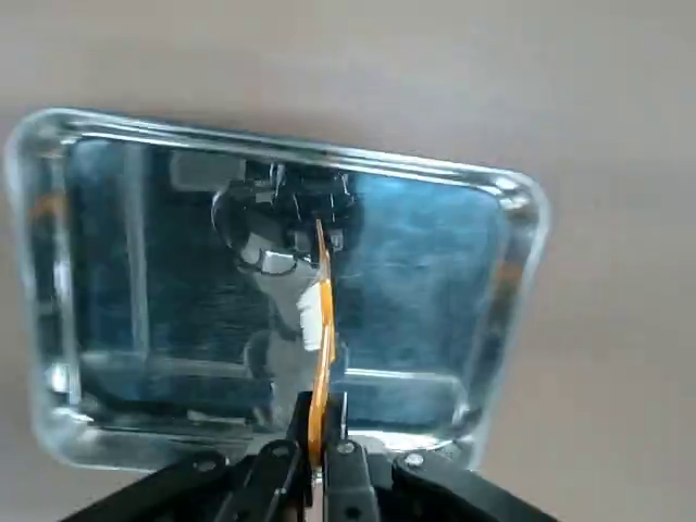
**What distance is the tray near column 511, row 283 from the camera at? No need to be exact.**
~0.26 metres

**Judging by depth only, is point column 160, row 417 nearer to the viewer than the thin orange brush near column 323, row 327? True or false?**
false

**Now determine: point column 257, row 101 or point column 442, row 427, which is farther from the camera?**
point column 442, row 427

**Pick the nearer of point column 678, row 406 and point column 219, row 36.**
point column 219, row 36

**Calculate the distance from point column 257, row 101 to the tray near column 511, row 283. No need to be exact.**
~0.18 metres

